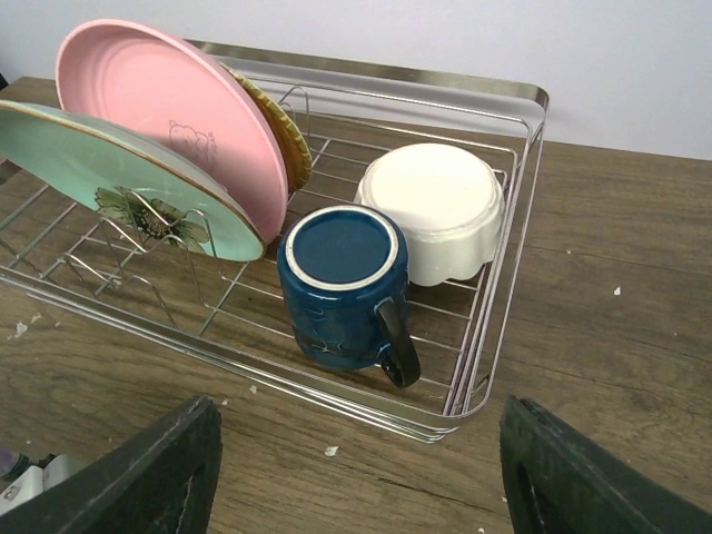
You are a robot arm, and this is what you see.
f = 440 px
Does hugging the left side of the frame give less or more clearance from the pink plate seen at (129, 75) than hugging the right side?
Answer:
Less.
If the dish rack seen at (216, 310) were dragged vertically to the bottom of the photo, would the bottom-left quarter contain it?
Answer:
Yes.
